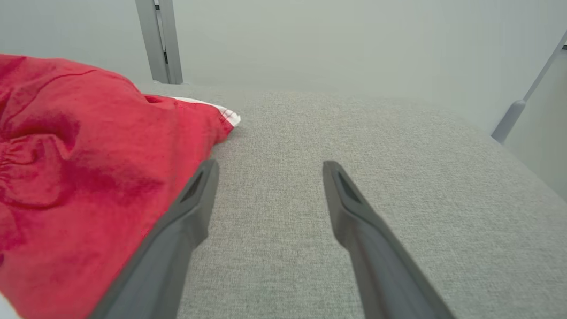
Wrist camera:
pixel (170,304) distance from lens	2.5 inches.
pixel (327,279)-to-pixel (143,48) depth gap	16.7 inches.
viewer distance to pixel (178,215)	3.1 inches.
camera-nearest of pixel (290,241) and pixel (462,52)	Pixel (290,241).
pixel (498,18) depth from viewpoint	24.7 inches.
